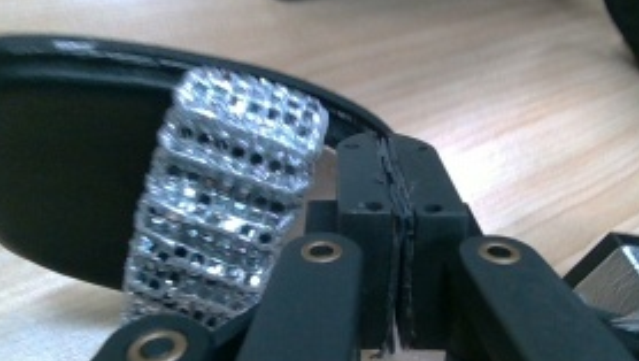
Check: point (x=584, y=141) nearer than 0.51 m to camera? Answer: Yes.
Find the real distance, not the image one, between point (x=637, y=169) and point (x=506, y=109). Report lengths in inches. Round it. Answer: 3 in.
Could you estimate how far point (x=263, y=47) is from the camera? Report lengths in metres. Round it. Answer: 0.24 m.
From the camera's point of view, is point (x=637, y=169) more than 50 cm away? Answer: No.
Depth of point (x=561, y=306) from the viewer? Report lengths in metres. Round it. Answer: 0.06 m.
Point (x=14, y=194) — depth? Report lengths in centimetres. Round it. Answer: 12 cm.
